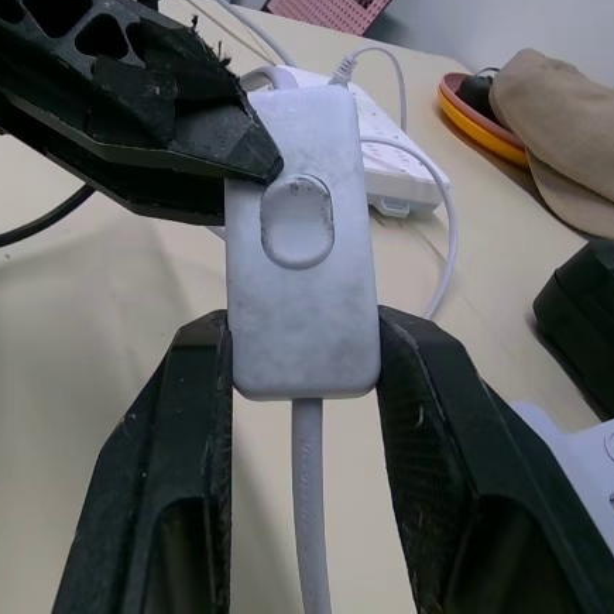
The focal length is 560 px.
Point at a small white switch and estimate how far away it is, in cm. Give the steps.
Position in the image: (297, 205)
Edge pixels: (294, 175), (299, 268)
Span in pixels = √((299 - 294)² + (268 - 175)²) = 93 px
Physical span ≈ 1.6 cm
Depth = focal length · physical span / span in pixels = 560 · 1.6 / 93 = 9.6 cm
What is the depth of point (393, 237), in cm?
37.5
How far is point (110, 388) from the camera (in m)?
0.212
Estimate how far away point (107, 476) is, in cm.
6.3
